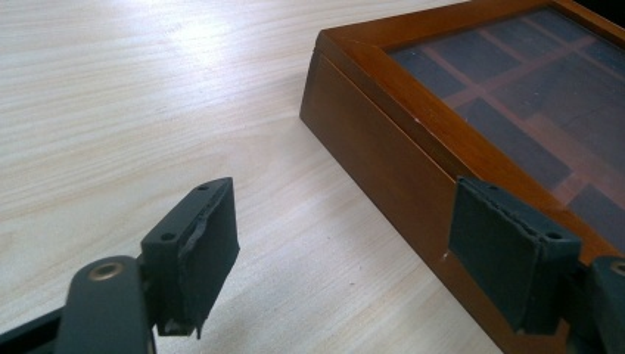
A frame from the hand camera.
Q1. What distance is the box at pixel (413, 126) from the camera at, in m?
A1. 0.144 m

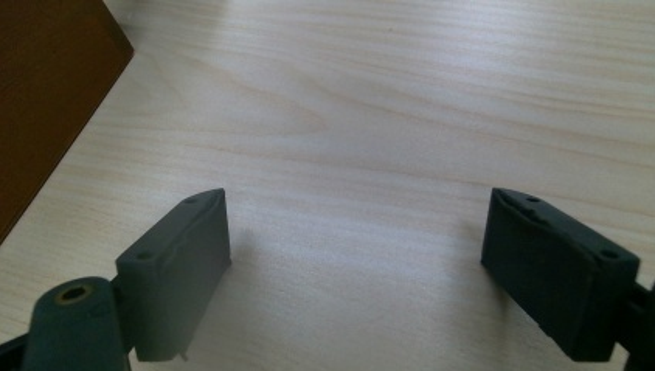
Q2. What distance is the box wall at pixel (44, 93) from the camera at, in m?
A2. 0.108 m

